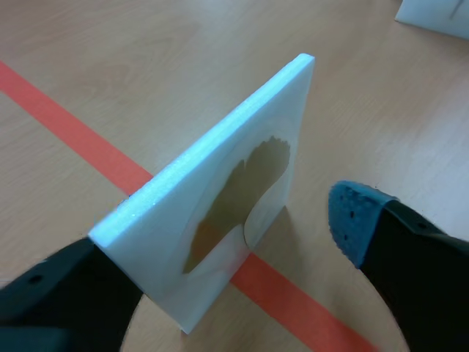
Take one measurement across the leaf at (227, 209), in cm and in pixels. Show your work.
Real size ≈ 6.0 cm
Edge pixels: (185, 265), (281, 141)
Size in the image = √((281 - 185)² + (265 - 141)²) = 157 px
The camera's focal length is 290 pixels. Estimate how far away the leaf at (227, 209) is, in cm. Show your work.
Depth = focal length × real size / size in the image = 290 × 6.0 / 157 = 11.1 cm
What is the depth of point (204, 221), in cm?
9.2
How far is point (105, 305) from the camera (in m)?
0.080
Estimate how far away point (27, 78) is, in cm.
24.8
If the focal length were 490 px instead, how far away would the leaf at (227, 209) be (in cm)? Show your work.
Depth = focal length × real size / size in the image = 490 × 6.0 / 157 = 18.7 cm
